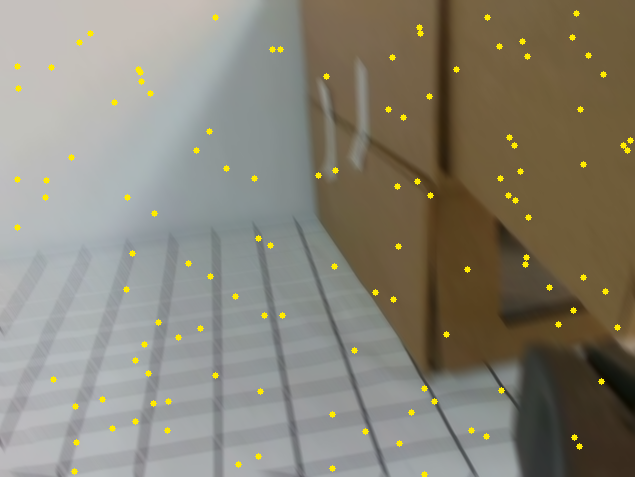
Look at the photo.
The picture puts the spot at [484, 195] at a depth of 14.4 inches.
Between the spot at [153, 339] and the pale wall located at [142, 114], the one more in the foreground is the spot at [153, 339].
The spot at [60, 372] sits 22.1 inches from the camera.
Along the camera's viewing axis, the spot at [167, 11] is 28.9 inches out.
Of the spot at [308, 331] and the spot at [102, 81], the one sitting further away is the spot at [102, 81].
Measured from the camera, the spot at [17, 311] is 27.4 inches away.
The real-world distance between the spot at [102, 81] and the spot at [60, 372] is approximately 14.0 inches.
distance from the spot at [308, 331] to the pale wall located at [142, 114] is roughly 14.5 inches
